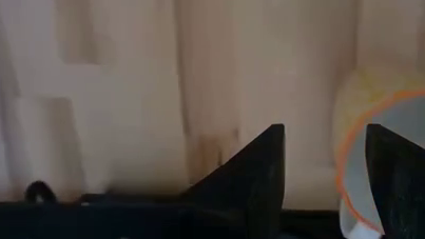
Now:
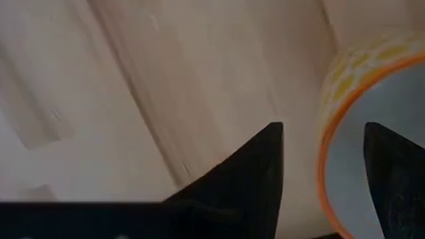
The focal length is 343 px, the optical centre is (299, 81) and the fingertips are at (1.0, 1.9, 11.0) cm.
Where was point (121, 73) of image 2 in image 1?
[176, 29]
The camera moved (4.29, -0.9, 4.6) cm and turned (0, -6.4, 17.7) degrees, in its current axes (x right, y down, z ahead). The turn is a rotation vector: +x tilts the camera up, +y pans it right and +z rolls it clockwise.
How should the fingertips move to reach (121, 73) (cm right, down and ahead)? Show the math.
Match in image 1: (176, 29)
Lens distortion: small
Without the rotation = (176, 29) rotated by (0, 6.4, -17.7) degrees = (208, 64)
Disparity in x = 208 - 121 = 87 px
Pixels from centre = 208 - 299 = -91 px
Depth = (focal length * move right - pixels from centre * move ahead) / disparity = (343 * 4.29 - (-91) * 4.6) / 87 = (1471.47 - (-418.6)) / 87 = 1890.07 / 87 = 21.7 cm
Right of the camera = (x - centre x) * depth / focal length = (121 - 299) * 21.7 / 343 = -11.3 cm
Down from the camera = (y - centre y) * depth / focal length = (73 - 81) * 21.7 / 343 = -0.5 cm
Offset = (right, down, depth) - fingertips = (-11.3, -0.5, 21.7) - (1.0, 1.9, 11.0) = (-12.3, -2.4, 10.7) cm
Between the fingers? no
